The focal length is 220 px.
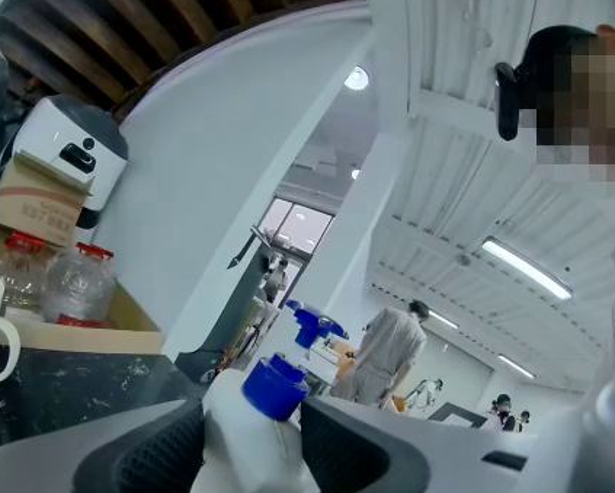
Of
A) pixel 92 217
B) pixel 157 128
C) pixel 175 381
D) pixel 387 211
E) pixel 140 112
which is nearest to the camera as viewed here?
pixel 175 381

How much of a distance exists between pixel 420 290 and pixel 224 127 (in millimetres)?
4718

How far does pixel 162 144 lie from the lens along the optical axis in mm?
1000

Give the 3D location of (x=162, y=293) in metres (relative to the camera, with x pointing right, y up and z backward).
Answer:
(-0.483, -0.142, -0.620)

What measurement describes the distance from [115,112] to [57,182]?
1.34 m

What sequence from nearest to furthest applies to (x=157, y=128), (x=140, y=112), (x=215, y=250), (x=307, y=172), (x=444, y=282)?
(x=215, y=250), (x=157, y=128), (x=140, y=112), (x=444, y=282), (x=307, y=172)

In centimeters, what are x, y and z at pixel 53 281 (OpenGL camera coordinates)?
(-82.8, -6.6, -42.3)

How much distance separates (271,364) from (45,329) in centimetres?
49.3

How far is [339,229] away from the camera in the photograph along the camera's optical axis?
1.54 metres

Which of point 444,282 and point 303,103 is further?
point 444,282

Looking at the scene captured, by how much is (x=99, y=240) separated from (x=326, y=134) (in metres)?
4.48

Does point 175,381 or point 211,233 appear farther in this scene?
point 211,233

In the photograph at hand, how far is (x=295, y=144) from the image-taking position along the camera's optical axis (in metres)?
0.83

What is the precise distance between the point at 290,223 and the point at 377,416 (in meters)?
6.34

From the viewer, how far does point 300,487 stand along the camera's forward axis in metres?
0.07

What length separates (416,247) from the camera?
3.46 m

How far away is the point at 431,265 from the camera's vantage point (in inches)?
144.72

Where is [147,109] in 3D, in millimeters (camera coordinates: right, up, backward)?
(-1101, 1107, -1307)

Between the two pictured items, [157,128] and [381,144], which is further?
[381,144]

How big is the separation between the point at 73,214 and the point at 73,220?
0.069 feet

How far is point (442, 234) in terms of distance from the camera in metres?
2.91

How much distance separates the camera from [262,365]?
4.07 inches

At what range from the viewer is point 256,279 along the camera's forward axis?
53.09 inches
